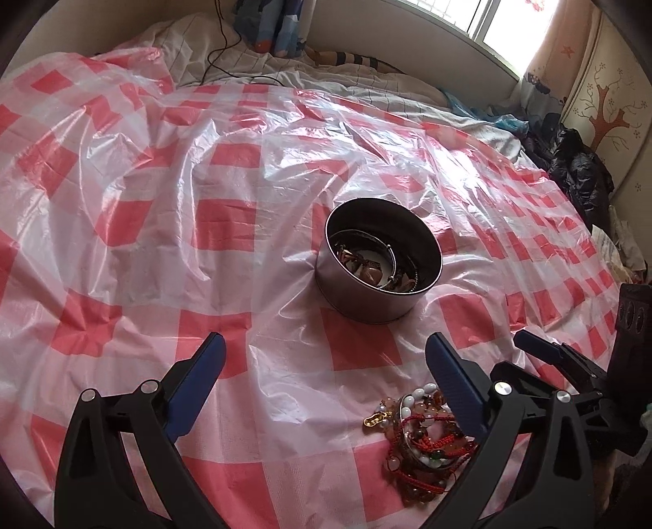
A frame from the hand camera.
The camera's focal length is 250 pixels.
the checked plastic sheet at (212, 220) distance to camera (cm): 20.3
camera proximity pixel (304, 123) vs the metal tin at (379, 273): metal tin at (379, 273)
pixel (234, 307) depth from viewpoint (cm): 17.3
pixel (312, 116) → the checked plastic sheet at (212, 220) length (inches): 12.8
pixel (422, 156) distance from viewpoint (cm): 41.4
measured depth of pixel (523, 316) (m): 0.235
